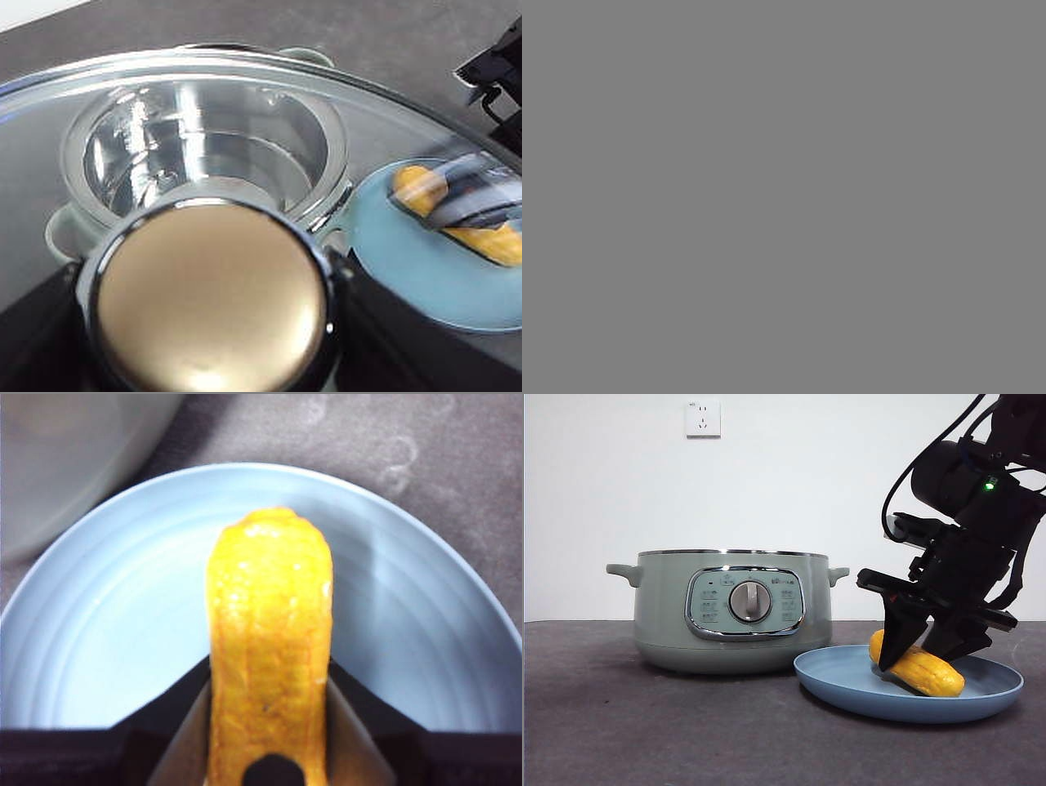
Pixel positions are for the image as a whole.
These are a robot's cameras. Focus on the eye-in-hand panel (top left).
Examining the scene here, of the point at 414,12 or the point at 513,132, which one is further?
the point at 414,12

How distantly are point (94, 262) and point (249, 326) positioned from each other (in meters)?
0.029

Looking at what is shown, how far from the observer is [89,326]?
0.102m

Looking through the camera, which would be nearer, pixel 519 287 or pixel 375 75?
pixel 519 287

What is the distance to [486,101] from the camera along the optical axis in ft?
2.000

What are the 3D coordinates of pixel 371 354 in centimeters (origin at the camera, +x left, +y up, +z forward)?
(-1.6, -2.3, 10.2)

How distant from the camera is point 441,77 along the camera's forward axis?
0.790 m

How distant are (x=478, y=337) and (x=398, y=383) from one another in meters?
0.501

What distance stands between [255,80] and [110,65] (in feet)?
0.141

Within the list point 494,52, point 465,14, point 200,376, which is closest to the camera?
point 200,376

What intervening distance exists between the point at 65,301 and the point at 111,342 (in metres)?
0.013

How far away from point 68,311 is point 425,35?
0.805 metres

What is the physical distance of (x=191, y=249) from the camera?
4.31 inches

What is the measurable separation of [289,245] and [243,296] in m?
0.012

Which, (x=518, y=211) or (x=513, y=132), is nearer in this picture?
(x=518, y=211)

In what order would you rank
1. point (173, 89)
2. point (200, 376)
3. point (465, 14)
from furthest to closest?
point (465, 14) > point (173, 89) > point (200, 376)

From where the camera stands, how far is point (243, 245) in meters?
0.110

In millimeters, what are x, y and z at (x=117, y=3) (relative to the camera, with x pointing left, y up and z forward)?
(202, 271, 917)

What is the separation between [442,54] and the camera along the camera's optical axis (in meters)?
0.816

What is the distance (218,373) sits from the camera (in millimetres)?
97

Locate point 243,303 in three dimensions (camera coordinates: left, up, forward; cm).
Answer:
(0.3, -1.6, 10.4)

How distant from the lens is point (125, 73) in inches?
7.58

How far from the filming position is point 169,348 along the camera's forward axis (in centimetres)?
9.9
